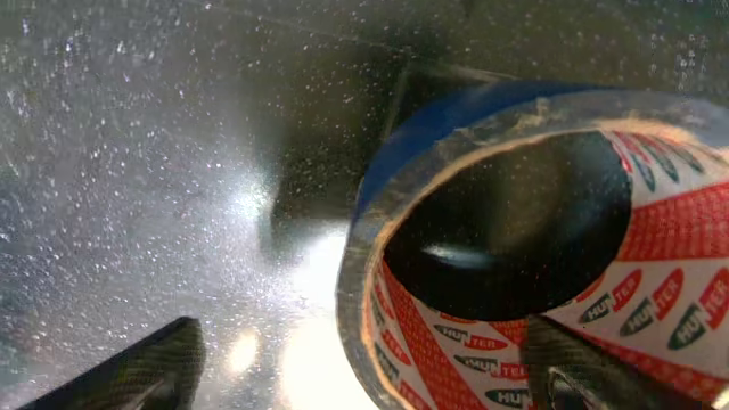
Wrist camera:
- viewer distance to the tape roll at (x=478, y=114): 6.1 cm
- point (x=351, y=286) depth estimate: 7.0 cm
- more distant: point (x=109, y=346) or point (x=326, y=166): point (x=109, y=346)
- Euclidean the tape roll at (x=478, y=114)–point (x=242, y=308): 11.3 cm
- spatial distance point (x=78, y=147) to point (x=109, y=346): 8.2 cm
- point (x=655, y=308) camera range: 9.0 cm
